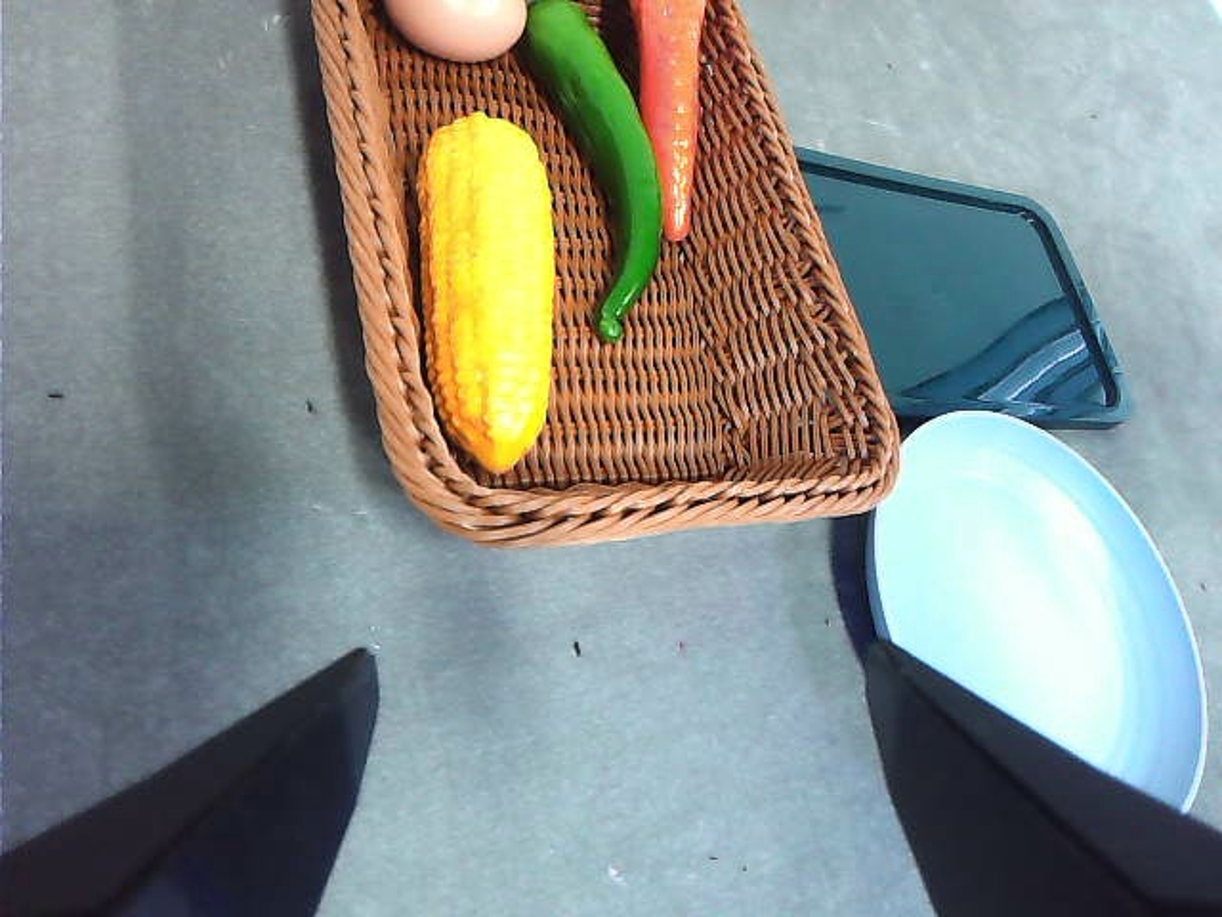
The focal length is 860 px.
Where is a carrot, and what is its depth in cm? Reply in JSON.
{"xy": [680, 48], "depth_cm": 37.9}
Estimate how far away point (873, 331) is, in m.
0.446
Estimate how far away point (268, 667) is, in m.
0.258
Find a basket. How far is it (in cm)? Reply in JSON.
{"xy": [736, 409], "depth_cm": 36.1}
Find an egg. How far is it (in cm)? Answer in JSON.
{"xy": [455, 29], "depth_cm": 35.2}
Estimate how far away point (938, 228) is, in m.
0.513
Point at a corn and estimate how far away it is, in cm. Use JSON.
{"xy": [485, 195], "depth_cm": 29.8}
